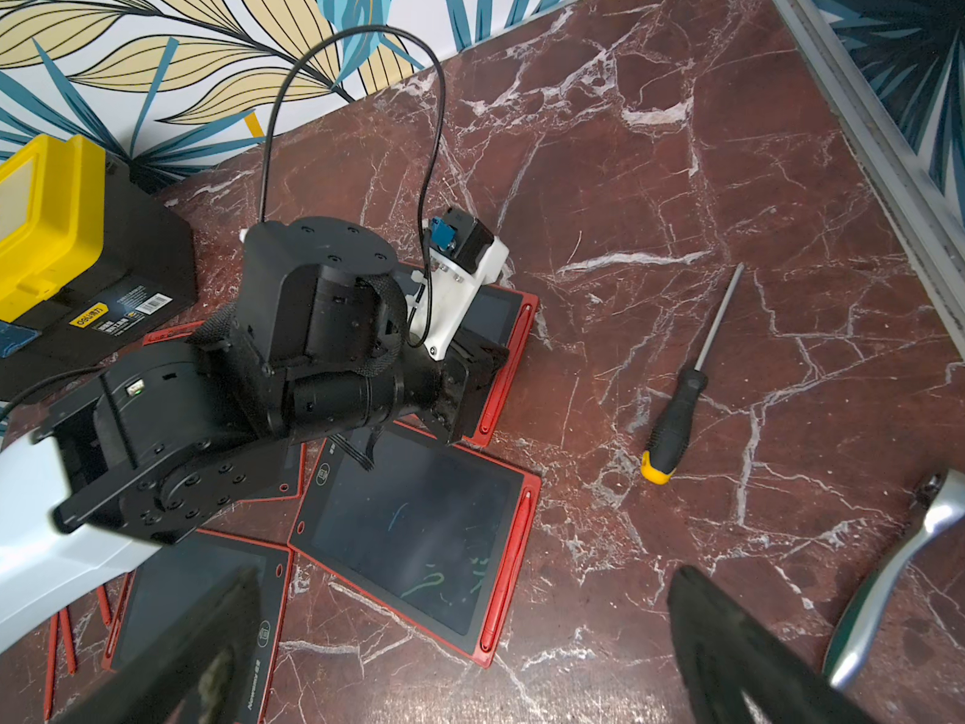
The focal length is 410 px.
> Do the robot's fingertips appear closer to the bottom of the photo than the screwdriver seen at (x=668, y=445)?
Yes
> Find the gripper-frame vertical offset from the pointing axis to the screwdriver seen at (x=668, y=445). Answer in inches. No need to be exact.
Down: 4 in
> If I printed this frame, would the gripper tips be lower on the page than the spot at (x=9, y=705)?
No
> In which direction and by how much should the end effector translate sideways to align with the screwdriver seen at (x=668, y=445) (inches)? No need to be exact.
Right: 6 in
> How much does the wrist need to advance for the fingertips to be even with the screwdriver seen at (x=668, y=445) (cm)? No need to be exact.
~18 cm
